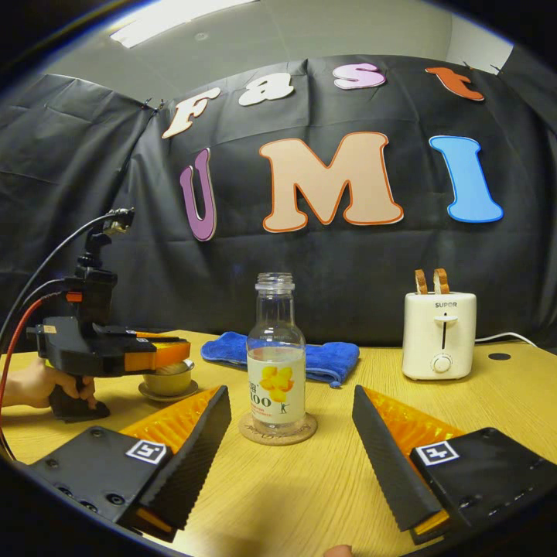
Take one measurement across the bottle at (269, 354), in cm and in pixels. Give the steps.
True size ≈ 6.2 cm
Opposite edges: (247, 355), (305, 354)
Apparent size = sqrt((305 - 247)^2 + (355 - 354)^2) = 58 px
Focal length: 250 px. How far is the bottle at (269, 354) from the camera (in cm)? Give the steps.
Distance from the camera = focal length * true size / apparent size = 250 * 6.2 / 58 = 26.7 cm
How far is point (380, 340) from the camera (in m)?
0.671
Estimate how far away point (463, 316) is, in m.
0.356
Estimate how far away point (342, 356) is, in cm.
50.0
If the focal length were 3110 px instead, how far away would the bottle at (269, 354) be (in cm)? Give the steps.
Distance from the camera = focal length * true size / apparent size = 3110 * 6.2 / 58 = 332.4 cm
